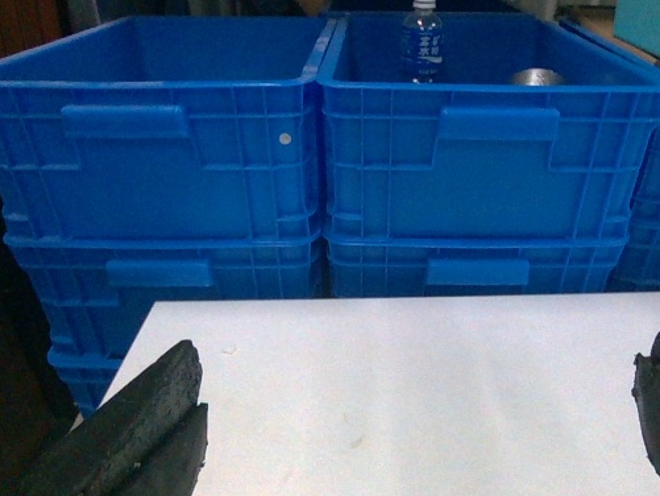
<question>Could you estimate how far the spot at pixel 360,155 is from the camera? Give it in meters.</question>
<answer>0.485 m</answer>
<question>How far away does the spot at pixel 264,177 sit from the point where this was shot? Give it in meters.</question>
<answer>0.494 m</answer>
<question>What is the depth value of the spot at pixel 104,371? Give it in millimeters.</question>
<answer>632 mm</answer>
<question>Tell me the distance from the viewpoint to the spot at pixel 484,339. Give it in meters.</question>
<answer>0.477 m</answer>
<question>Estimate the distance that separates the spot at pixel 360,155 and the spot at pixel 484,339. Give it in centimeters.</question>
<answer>20.2 cm</answer>
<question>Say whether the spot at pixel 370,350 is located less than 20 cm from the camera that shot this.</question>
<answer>no</answer>
